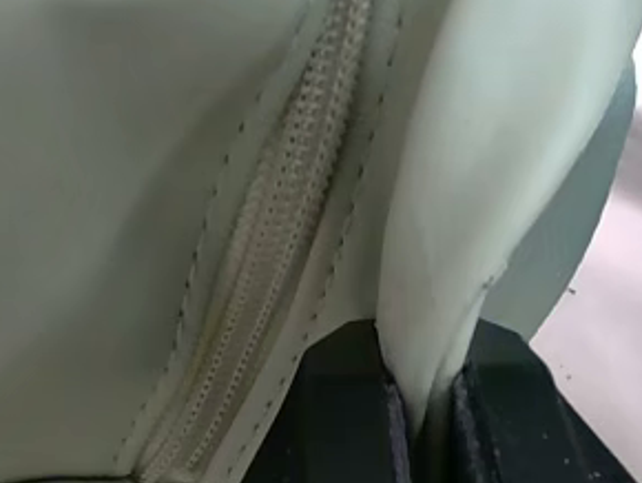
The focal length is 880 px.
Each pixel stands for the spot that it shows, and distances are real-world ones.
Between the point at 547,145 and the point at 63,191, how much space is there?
4.9 cm

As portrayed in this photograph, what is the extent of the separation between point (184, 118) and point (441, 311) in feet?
0.112

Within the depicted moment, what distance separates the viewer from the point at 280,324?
102 millimetres

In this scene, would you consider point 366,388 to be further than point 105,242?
No

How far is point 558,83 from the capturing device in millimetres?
84

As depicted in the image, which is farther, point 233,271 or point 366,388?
point 233,271

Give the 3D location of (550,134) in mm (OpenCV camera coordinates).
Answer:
(21, -10, 82)

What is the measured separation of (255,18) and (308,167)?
1.7 centimetres

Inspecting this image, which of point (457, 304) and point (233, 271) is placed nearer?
point (457, 304)

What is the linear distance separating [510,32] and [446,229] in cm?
2.1

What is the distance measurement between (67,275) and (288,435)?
1.52 inches

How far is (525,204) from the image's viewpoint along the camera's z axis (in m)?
0.079

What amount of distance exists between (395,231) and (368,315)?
16 mm

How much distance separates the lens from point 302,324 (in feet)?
0.331

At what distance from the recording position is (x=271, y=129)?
9.5cm

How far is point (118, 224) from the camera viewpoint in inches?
3.72

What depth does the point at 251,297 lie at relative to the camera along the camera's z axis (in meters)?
0.100

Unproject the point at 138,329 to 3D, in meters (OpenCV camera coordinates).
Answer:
(-0.021, 0.010, 0.102)

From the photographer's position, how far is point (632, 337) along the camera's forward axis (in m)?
0.278

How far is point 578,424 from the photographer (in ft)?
0.223

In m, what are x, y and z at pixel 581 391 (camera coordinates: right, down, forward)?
(0.077, 0.044, 0.254)
